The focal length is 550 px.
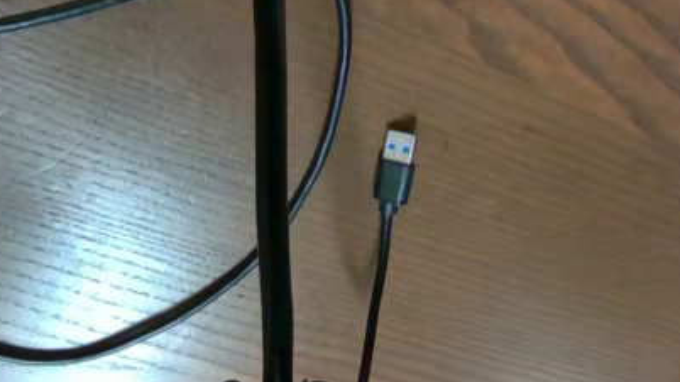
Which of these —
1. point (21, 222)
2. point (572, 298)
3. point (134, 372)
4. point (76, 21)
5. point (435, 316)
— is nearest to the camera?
point (76, 21)

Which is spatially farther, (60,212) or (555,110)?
(555,110)

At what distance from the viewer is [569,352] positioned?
1.037 ft

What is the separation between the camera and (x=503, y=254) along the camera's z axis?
0.274 metres

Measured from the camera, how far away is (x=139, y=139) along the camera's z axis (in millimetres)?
201

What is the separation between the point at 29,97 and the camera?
0.184 meters

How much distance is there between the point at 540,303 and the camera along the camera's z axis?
294 millimetres

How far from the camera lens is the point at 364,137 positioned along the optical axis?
228 mm

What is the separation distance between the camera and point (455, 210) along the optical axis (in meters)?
0.255

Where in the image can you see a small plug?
[400,166]

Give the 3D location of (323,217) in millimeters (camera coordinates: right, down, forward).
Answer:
(-8, 11, 238)

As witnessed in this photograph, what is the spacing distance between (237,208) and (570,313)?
0.191 meters

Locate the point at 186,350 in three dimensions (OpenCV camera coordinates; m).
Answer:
(-0.071, 0.074, 0.245)

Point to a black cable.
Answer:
(273,168)

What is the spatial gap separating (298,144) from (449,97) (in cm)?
6.4

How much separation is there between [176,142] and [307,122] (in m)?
0.051

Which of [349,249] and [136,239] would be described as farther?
[349,249]

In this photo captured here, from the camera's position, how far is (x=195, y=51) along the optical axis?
19.5 centimetres

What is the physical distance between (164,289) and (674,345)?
29.4 centimetres
